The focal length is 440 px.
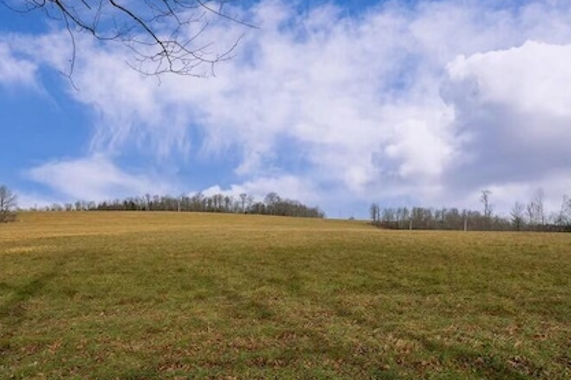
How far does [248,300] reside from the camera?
14082 millimetres

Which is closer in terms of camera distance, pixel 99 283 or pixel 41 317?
pixel 41 317

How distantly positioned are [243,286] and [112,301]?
468 cm

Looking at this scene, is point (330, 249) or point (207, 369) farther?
point (330, 249)

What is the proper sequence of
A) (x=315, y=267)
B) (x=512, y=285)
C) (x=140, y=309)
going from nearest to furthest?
1. (x=140, y=309)
2. (x=512, y=285)
3. (x=315, y=267)

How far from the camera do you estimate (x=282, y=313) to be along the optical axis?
1208cm

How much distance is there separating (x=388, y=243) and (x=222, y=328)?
19.2m

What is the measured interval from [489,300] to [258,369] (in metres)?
9.45

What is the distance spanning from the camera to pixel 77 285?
16.7 m

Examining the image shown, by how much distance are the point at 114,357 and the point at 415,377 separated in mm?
5560

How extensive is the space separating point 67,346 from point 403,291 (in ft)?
36.0

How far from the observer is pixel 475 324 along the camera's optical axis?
34.8ft

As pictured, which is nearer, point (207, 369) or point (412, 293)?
point (207, 369)

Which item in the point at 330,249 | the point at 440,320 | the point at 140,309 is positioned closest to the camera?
the point at 440,320

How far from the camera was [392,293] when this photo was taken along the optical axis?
15.3 m

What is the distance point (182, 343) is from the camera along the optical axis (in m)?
9.10

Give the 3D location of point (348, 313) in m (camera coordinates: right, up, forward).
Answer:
(1.72, -3.45, 12.02)

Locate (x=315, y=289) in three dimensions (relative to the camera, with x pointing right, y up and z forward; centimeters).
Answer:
(108, -368, 1601)

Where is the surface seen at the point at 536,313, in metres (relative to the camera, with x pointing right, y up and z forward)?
(6.78, -3.41, 12.12)

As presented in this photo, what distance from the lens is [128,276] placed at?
18.1m

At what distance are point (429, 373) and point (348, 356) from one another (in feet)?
4.92

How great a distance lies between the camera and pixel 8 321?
1153cm

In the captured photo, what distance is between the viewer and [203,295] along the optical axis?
48.8ft
